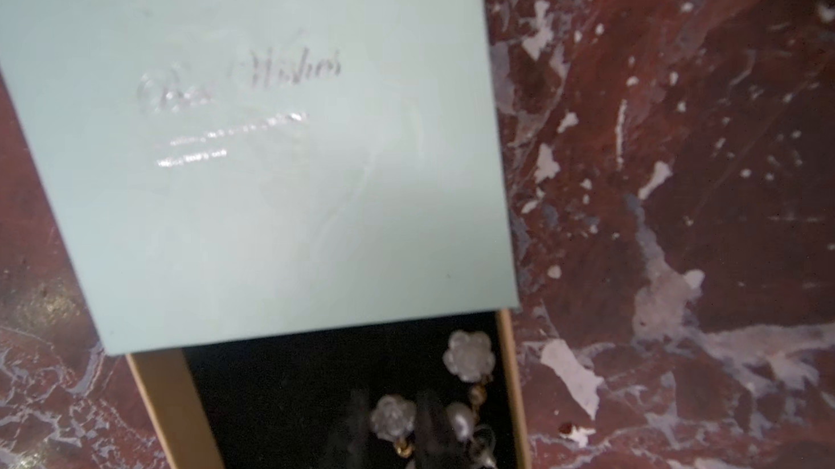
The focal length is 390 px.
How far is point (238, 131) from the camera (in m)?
0.07
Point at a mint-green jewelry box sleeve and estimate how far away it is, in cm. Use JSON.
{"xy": [232, 11], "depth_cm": 6.8}
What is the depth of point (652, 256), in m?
0.11
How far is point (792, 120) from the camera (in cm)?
9.5
